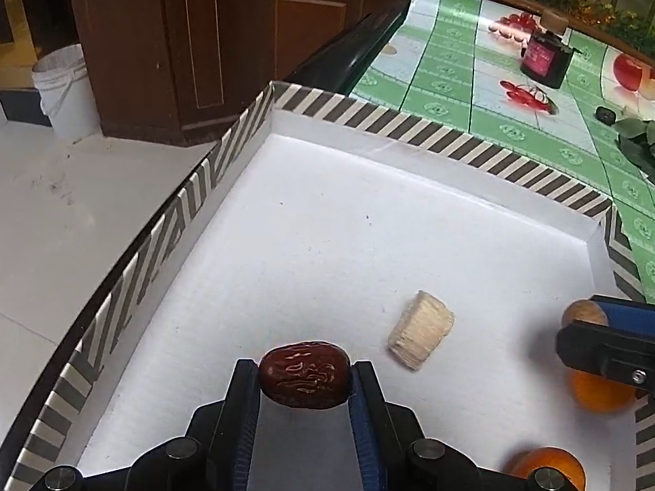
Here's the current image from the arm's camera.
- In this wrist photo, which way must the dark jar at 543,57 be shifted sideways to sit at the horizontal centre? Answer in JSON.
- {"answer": "left"}
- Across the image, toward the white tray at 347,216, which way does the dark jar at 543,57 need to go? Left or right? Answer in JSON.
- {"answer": "left"}
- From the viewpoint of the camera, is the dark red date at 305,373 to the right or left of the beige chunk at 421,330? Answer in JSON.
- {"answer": "left"}
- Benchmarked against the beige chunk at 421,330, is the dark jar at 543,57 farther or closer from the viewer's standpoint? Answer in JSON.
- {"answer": "farther"}
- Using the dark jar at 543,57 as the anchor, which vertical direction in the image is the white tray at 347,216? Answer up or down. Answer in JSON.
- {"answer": "down"}
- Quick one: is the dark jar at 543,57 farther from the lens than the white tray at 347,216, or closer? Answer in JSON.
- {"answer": "farther"}
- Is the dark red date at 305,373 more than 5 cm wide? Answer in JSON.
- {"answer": false}
